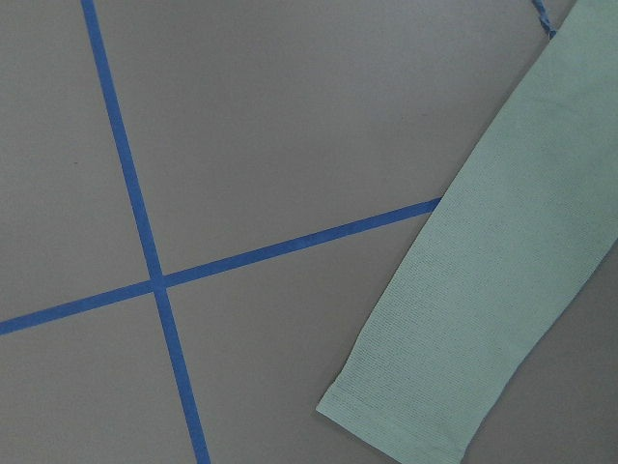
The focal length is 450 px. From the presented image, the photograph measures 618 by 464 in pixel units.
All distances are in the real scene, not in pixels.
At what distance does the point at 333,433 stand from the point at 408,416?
0.205ft

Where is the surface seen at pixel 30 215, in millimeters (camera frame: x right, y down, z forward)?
(-223, -16, 359)

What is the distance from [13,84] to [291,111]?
232 mm

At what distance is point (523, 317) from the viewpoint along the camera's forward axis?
383 millimetres

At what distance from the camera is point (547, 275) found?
0.39m

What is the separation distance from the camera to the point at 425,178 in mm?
393

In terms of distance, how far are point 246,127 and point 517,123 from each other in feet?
0.80

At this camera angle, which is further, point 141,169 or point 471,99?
point 471,99

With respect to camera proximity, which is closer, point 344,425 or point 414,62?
point 344,425

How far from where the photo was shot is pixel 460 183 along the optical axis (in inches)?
15.48

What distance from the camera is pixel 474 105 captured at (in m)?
0.41

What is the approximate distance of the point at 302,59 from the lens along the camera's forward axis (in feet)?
1.30

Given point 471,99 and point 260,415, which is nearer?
point 260,415

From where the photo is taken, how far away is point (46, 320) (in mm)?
350

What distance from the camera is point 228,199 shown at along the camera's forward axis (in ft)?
1.23

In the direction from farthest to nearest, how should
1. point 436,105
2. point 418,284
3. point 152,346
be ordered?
point 436,105 > point 418,284 > point 152,346

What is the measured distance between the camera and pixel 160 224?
0.37 meters

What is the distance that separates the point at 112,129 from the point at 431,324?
1.021 ft

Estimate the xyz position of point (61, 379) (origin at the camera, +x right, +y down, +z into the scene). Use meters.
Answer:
(-0.191, 0.112, 0.345)

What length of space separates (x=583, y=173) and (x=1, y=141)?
50.1 centimetres

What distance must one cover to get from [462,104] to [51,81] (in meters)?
0.35

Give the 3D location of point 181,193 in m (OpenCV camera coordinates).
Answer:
(-0.106, -0.034, 0.372)

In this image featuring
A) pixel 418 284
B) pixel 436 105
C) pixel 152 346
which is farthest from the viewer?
pixel 436 105
